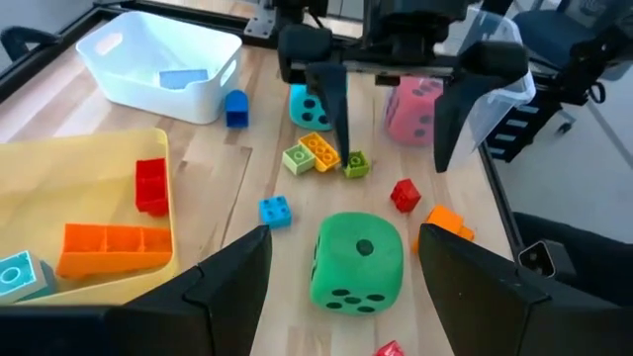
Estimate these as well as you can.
the surface at 136,263 depth (from camera) (m) = 0.31
the surface at 108,169 depth (from camera) (m) = 0.39
the surface at 493,237 depth (from camera) (m) = 0.43
the surface at 571,75 depth (from camera) (m) = 0.66
the surface at 257,72 depth (from camera) (m) = 0.59
the surface at 579,207 depth (from camera) (m) = 1.74
